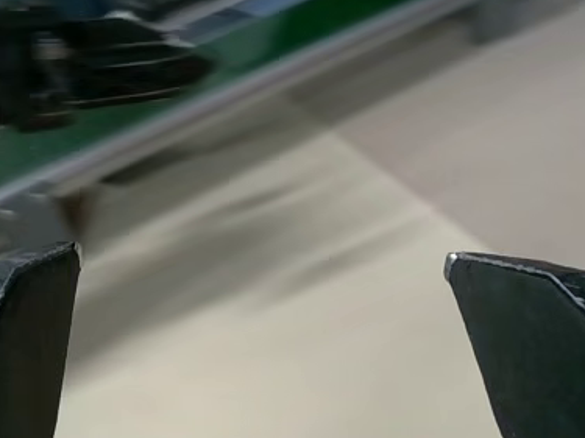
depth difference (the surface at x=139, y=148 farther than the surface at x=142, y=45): 0.071 m
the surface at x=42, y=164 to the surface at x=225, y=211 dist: 0.136 m
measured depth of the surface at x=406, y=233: 0.408 m
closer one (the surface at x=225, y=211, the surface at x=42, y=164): the surface at x=42, y=164
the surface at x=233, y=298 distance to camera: 0.380 m
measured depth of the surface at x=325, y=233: 0.418 m
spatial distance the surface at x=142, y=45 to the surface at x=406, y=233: 0.202 m
